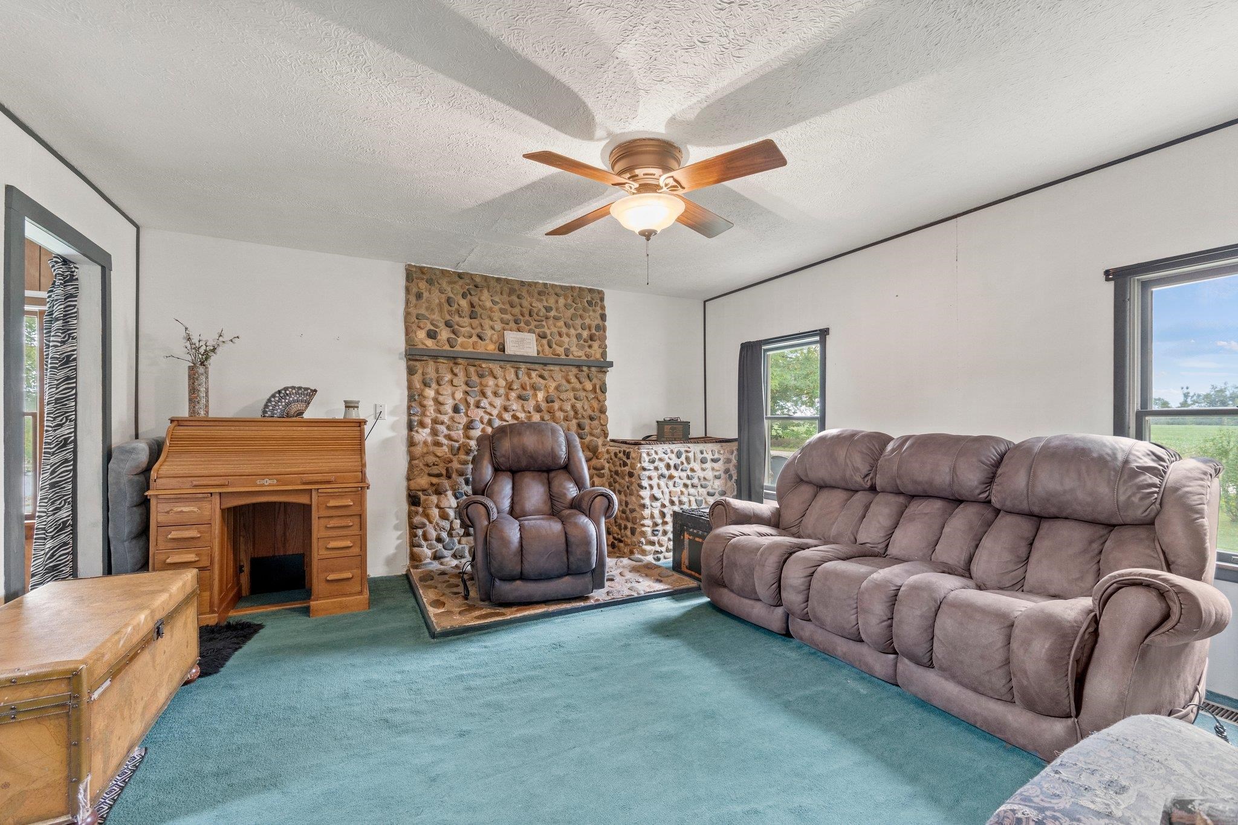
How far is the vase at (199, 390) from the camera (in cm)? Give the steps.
Edge pixels: (198, 364), (198, 416)
True size ≈ 31.9 cm
Size in the image = 416 − 364 = 52 px
Focal length ≈ 520 px
Distance = focal length × true size / size in the image = 520 × 31.9 / 52 = 319.0 cm
